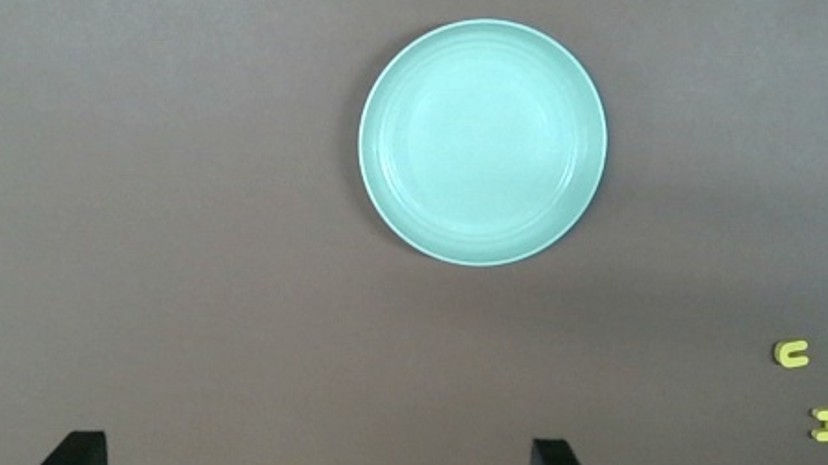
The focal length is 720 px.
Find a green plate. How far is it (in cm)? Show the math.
Location: (484, 143)
Opposite edges: (394, 231), (571, 54)
Size in pixels = sqrt((571 - 394)^2 + (231 - 54)^2) = 250 px
Real size ≈ 20.0 cm
Depth = focal length * real size / size in pixels = 720 * 20.0 / 250 = 57.6 cm
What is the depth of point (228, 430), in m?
0.650
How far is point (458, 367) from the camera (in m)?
0.637
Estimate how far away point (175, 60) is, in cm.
59.6
